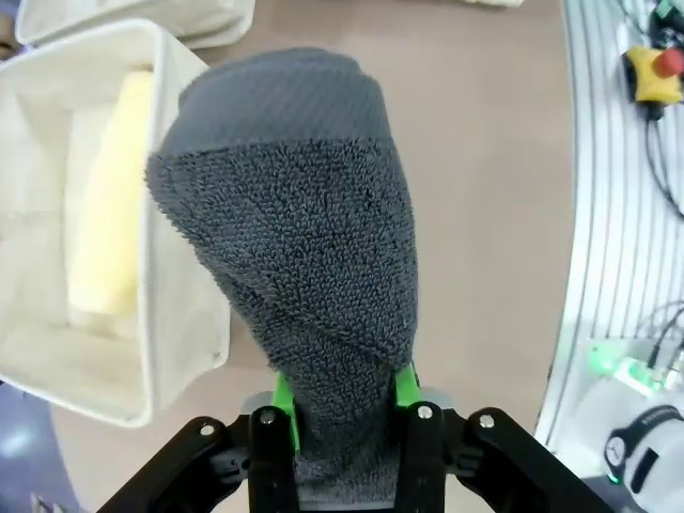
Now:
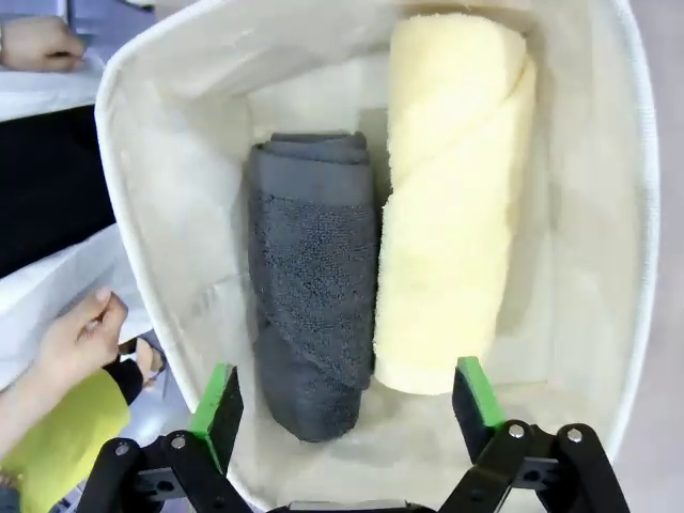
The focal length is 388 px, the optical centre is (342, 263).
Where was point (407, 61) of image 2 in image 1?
[119, 96]
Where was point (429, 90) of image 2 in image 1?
[118, 112]
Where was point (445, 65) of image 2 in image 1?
[127, 98]
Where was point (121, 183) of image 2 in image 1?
out of view
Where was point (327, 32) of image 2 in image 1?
[95, 76]
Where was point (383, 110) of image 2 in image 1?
hidden
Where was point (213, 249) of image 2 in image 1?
[14, 189]
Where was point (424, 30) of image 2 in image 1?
[128, 78]
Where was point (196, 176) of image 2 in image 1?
[18, 144]
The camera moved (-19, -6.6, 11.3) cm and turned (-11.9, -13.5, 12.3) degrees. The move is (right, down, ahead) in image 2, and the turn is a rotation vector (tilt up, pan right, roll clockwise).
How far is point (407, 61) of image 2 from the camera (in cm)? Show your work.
In image 1: (119, 96)
Lens distortion: too large to triangulate
Estimated depth ~ 17.0 cm
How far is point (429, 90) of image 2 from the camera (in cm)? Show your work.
In image 1: (118, 112)
Lens distortion: too large to triangulate
Estimated depth ~ 16.6 cm
